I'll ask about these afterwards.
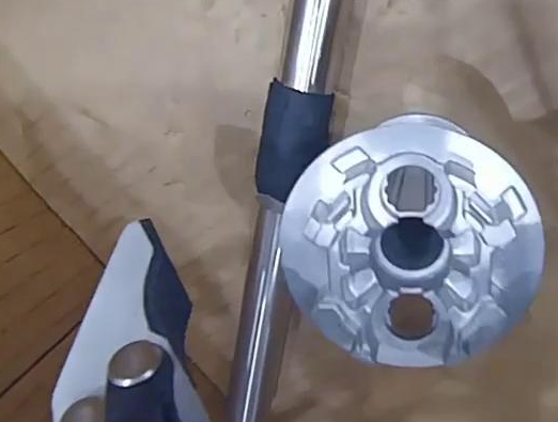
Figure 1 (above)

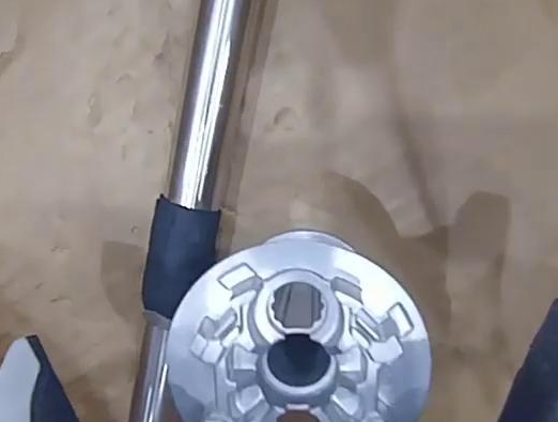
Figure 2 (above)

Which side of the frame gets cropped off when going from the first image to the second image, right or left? Left.
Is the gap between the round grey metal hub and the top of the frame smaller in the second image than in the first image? No.
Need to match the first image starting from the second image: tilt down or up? Down.
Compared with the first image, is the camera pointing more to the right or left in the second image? Right.
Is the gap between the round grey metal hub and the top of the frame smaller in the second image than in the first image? No.
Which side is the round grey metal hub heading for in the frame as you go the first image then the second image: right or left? Left.
